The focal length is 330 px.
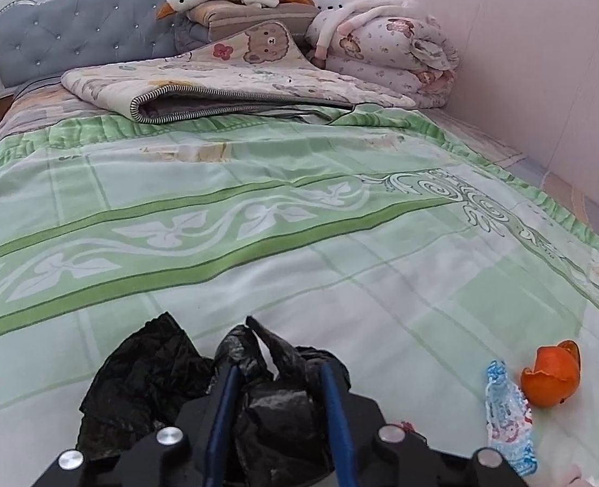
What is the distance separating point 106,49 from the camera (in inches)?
48.83

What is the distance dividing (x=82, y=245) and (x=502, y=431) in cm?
29.7

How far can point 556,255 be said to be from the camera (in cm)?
38.8

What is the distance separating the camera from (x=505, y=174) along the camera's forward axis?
27.54 inches

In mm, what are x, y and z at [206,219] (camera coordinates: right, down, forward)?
(-75, -21, 262)

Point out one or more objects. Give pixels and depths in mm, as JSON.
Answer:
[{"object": "bed", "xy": [223, 225], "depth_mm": 258}]

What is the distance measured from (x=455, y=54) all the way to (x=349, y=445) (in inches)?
71.02

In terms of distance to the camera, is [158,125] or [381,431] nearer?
[381,431]

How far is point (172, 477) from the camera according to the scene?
55 mm

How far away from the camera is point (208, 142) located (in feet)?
1.373

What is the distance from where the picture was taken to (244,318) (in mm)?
183

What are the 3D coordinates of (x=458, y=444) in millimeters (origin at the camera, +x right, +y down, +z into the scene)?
(87, 102, 137)

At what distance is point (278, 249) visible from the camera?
247mm

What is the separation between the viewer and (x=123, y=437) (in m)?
0.092

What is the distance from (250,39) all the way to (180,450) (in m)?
1.485

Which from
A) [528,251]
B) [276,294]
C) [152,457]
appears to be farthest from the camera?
[528,251]

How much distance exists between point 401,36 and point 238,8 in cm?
69.9

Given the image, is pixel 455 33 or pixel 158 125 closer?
pixel 158 125
